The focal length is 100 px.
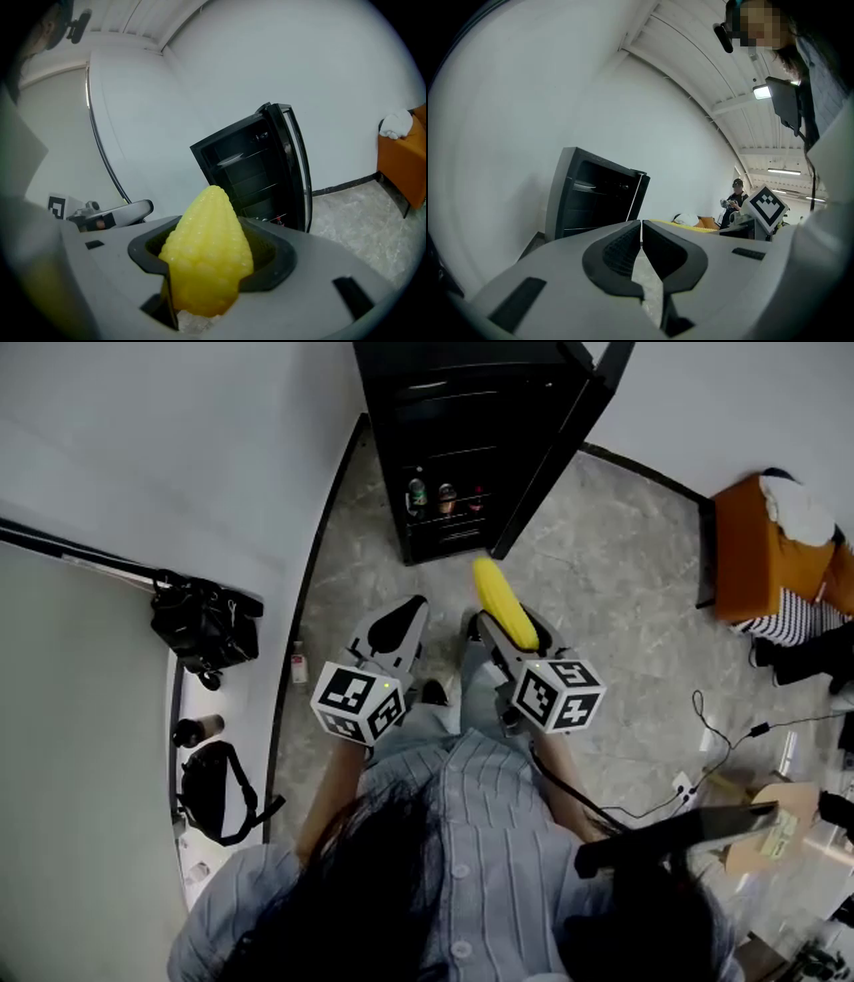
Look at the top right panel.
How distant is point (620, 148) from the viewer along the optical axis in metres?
1.107

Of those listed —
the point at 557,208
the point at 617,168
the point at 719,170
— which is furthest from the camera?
the point at 719,170

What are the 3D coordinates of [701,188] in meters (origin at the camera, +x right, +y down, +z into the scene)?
(1.178, 0.371, 1.767)

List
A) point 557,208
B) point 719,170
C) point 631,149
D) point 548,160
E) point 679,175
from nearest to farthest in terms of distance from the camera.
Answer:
point 557,208, point 548,160, point 631,149, point 679,175, point 719,170

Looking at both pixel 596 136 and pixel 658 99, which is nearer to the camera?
pixel 596 136

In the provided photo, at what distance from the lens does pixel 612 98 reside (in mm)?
1013

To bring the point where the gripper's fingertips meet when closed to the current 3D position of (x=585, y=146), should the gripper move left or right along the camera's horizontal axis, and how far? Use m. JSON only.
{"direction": "left", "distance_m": 0.582}

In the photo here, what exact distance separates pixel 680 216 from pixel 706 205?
906 millimetres

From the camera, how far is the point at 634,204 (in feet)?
1.800

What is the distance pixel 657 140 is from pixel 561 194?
1.216m

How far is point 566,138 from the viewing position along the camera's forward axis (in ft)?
2.770

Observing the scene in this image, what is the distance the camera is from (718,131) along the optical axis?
197.0cm

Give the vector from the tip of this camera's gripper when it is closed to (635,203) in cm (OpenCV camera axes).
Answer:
(-3.8, 13.3, 44.0)

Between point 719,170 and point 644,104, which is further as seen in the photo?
point 719,170

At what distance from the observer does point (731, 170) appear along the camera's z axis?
7.761 ft

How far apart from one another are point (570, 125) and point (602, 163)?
0.839 metres

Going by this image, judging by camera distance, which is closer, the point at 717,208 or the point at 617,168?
the point at 617,168

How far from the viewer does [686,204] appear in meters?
1.610

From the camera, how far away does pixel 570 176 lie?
0.302 m

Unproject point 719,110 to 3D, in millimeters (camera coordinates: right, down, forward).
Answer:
(1494, -1136, 1459)

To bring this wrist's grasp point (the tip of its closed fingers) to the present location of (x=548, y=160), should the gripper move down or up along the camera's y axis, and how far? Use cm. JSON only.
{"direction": "up", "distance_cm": 14.7}

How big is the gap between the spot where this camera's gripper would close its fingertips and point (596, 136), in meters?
1.080

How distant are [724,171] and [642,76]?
2.744 metres

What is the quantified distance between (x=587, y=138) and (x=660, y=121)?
95.9cm

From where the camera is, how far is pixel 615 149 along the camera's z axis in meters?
1.084

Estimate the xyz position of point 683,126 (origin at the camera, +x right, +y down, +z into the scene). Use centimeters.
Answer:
(67.6, -69.3, 148.1)

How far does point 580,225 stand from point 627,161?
31.25 inches
